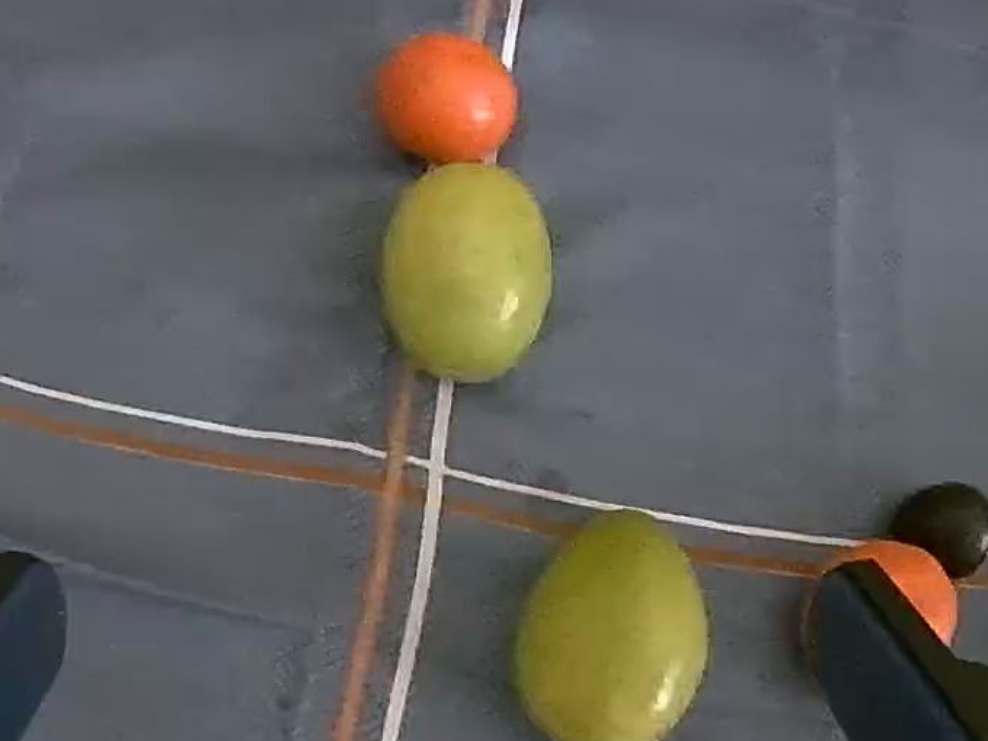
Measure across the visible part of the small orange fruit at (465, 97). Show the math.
Real size ~ 3.7 cm
Endpoints: (376, 104), (517, 93)
Apparent size = sqrt((517 - 376)**2 + (104 - 93)**2) = 141 px
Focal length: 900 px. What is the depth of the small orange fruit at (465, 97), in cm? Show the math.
Depth = focal length * real size / apparent size = 900 * 3.7 / 141 = 23.6 cm
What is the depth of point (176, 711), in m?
0.182
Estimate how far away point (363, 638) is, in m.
0.191
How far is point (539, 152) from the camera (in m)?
0.245
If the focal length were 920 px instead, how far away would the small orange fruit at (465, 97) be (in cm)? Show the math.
Depth = focal length * real size / apparent size = 920 * 3.7 / 141 = 24.1 cm
